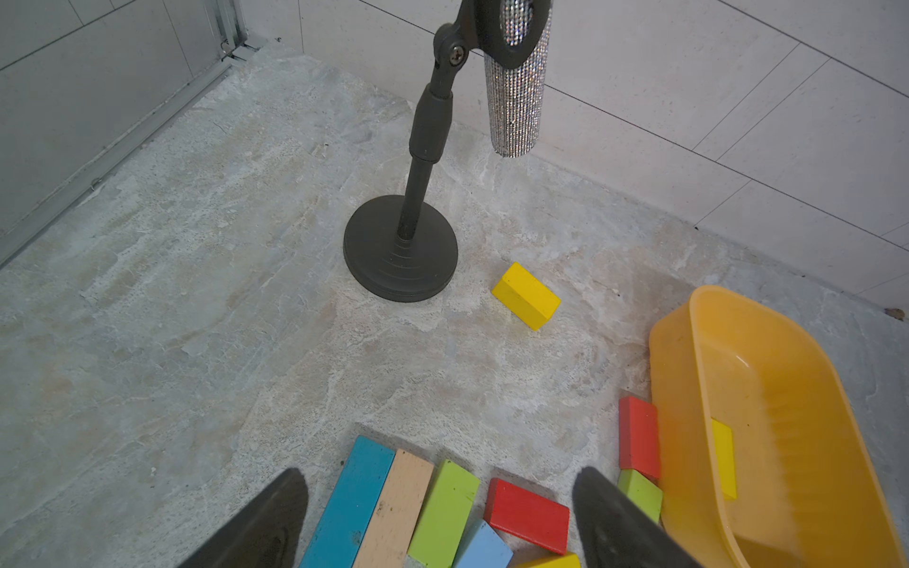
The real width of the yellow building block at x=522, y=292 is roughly four centimetres.
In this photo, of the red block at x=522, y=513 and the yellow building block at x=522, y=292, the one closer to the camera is the red block.
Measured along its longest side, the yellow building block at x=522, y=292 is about six centimetres.
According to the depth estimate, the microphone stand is twenty-nine centimetres from the camera.
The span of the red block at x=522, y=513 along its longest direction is six centimetres.
